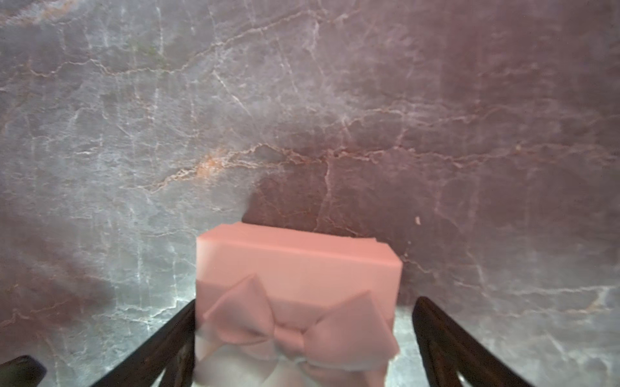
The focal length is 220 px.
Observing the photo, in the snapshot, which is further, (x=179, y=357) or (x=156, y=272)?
(x=156, y=272)

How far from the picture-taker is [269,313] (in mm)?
76

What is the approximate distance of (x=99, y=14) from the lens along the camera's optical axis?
11.4 cm

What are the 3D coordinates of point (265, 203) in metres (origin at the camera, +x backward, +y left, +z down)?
(-0.113, 0.021, 0.007)

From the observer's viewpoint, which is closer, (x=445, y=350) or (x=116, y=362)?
(x=445, y=350)

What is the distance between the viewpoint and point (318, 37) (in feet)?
0.343

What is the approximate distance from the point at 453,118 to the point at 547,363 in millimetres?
120

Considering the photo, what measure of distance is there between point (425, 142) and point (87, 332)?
0.696ft

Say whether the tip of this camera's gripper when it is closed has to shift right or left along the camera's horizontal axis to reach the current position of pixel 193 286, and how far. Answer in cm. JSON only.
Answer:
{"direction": "left", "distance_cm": 6.2}

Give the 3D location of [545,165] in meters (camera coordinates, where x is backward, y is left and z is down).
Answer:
(-0.099, -0.110, -0.010)

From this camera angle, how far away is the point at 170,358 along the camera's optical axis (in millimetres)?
71

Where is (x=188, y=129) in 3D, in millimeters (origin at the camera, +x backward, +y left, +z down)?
(-114, 61, -29)

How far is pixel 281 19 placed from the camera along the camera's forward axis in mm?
106

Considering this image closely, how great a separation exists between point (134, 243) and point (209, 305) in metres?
0.074

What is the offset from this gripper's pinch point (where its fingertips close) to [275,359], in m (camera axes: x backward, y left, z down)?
(0.020, 0.011, 0.004)

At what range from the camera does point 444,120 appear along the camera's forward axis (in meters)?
0.102

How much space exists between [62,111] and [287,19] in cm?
13.2

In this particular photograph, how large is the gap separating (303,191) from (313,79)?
5.1 centimetres

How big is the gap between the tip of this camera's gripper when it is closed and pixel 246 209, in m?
0.055

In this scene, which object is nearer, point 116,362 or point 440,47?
point 440,47

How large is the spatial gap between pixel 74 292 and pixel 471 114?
232mm

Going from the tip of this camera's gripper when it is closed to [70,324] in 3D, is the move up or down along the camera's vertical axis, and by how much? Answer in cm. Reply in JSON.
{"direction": "down", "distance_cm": 2.5}

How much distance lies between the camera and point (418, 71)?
3.99 inches

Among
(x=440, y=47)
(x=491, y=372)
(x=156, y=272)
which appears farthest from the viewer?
(x=156, y=272)

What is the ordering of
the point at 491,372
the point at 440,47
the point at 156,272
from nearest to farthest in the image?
the point at 491,372 < the point at 440,47 < the point at 156,272

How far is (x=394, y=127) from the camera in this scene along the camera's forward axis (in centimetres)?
10.4

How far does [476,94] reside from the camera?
100mm
